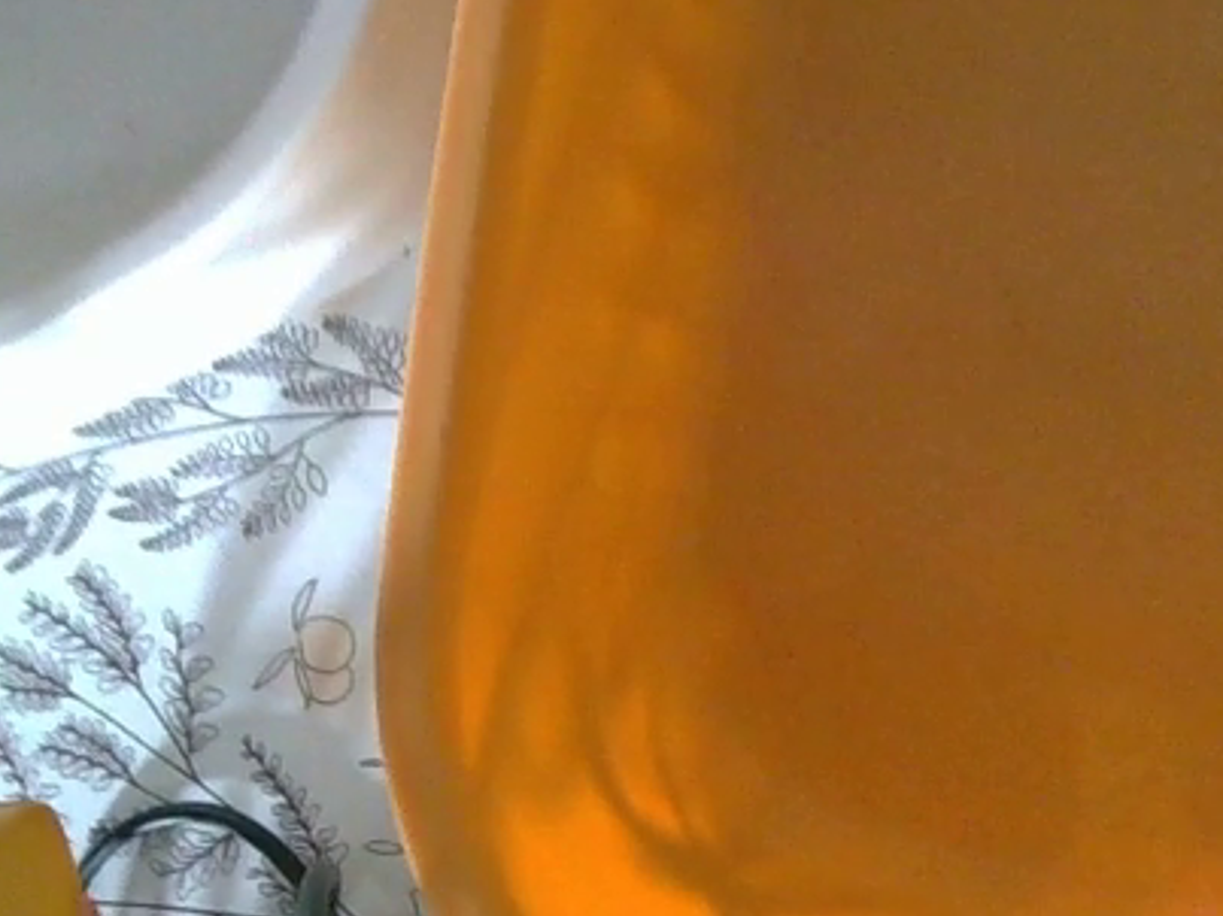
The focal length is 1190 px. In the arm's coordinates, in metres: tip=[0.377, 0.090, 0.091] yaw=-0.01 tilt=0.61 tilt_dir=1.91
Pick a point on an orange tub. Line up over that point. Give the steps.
Orange tub: pixel (1030, 286)
Spot straight below the gripper: (774, 726)
Offset right in the image ≈ 0.037 m
Offset up in the image ≈ 0.058 m
Image right, in the arm's axes = (cos(yaw), sin(yaw)) = (cos(-0.01), sin(-0.01)) = (1.000, -0.010)
Image up, in the arm's axes = (-sin(yaw), cos(yaw)) = (0.010, 1.000)
Move = offset right * image right + offset up * image up = 0.037 * (1.000, -0.010) + 0.058 * (0.010, 1.000) = (0.038, 0.058) m
Goal = tip + move = (0.377, 0.090) + (0.038, 0.058) = (0.415, 0.148) m
Distance to move = sqrt(0.038^2 + 0.058^2) = 0.069 m
Lined up to begin with (within 0.02 m)? 0.069 >= 0.02, so no
